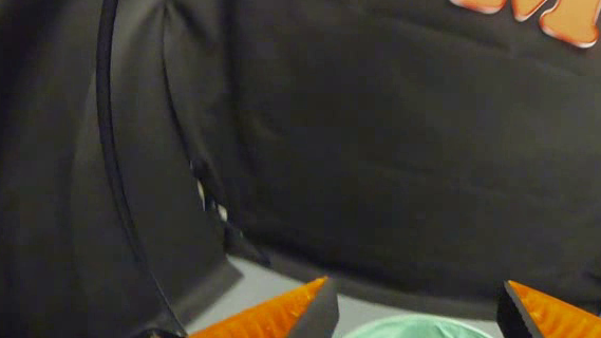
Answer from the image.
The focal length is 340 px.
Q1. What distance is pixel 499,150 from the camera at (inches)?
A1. around 24.4 in

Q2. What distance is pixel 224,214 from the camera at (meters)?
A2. around 0.989 m

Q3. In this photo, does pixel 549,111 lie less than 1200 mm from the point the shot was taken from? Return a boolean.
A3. true

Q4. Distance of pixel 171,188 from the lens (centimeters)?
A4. around 85.2 cm

